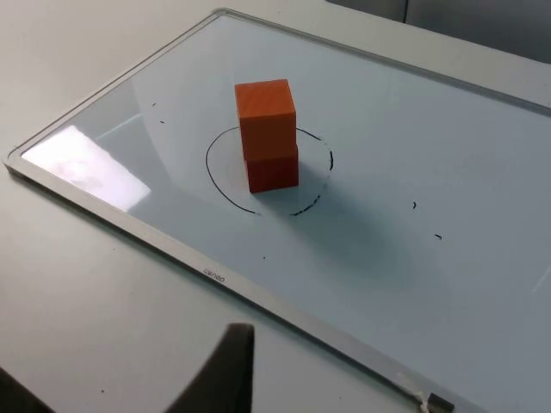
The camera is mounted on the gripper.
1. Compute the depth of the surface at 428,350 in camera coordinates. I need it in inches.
Roughly 16.1 in
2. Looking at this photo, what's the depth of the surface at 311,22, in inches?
Roughly 29.8 in
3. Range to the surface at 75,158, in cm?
Roughly 56.7 cm
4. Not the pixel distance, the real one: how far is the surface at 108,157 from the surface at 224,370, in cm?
Roughly 51.2 cm
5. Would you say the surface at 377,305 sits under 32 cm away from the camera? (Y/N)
N
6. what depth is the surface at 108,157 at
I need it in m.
Roughly 0.566 m
